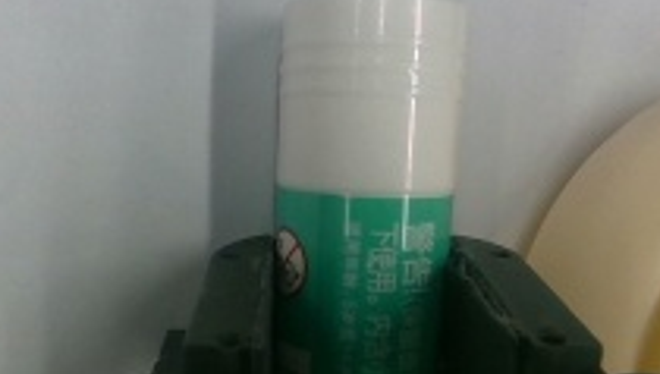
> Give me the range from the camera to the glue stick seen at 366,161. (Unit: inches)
3.2 in
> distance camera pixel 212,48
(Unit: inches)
4.0 in
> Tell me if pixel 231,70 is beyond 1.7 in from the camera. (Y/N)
Y
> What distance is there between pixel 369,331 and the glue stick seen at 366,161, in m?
0.021 m
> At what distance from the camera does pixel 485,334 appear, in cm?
7.9 cm
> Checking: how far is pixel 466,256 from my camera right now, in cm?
9.1 cm
